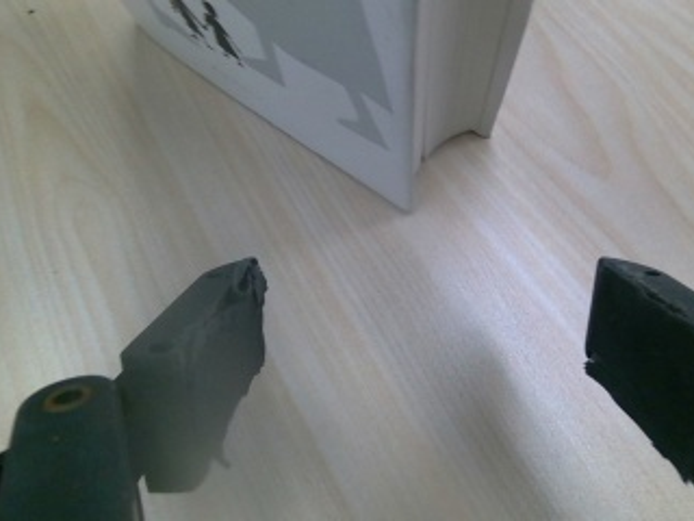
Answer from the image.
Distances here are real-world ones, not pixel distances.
Measure point <627, 31> to point <452, 496>, straight line. Round it.

0.19 meters

Measure point <404, 257> to point <679, 346>, straight line. Round it.

0.10 meters

Measure point <673, 476> to point <159, 242>, straight line. Round it.

0.18 meters

Let me know the depth of point <404, 257>. Round it.

0.16 meters

From the camera, how far is point <452, 496>? Round it.

0.14 meters

I want to know how far point <159, 242> is from the camera. Round it.

0.17 meters

What's the distance from my viewpoint to point <627, 31>? Round it.

0.18 meters

Nearer to camera: point <679, 346>, or point <673, 476>?

Point <679, 346>

